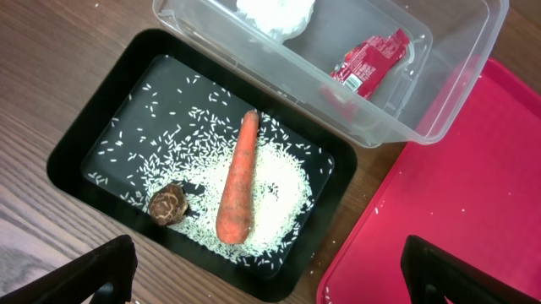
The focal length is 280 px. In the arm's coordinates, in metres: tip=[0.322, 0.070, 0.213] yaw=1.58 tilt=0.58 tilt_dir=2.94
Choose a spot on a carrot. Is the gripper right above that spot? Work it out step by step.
Carrot: pixel (233, 219)
Where the gripper would land: (243, 205)
Error right in the image ≈ -0.009 m
Error up in the image ≈ -0.014 m
Image right, in the arm's axes = (cos(yaw), sin(yaw)) = (cos(1.58), sin(1.58)) = (-0.009, 1.000)
Image up, in the arm's axes = (-sin(yaw), cos(yaw)) = (-1.000, -0.009)
Move = error right × image right + error up × image up = -0.009 × (-0.009, 1.000) + (-0.014) × (-1.000, -0.009) = (0.014, -0.009) m
New position = tip + move = (0.322, 0.070) + (0.014, -0.009) = (0.336, 0.061) m
Distance to move = √(0.014² + (-0.009)²) = 0.017 m
Lined up (within 0.02 m)? 0.017 < 0.02, so yes
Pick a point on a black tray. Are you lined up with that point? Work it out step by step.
Black tray: pixel (76, 160)
Where the gripper would land: (243, 205)
Error right in the image ≈ -0.172 m
Error up in the image ≈ 0.045 m
Image right, in the arm's axes = (cos(yaw), sin(yaw)) = (cos(1.58), sin(1.58)) = (-0.009, 1.000)
Image up, in the arm's axes = (-sin(yaw), cos(yaw)) = (-1.000, -0.009)
Move = error right × image right + error up × image up = -0.172 × (-0.009, 1.000) + 0.045 × (-1.000, -0.009) = (-0.043, -0.172) m
New position = tip + move = (0.322, 0.070) + (-0.043, -0.172) = (0.279, -0.102) m
Distance to move = √((-0.043)² + (-0.172)²) = 0.177 m
Lined up (within 0.02 m)? 0.177 ≥ 0.02, so no
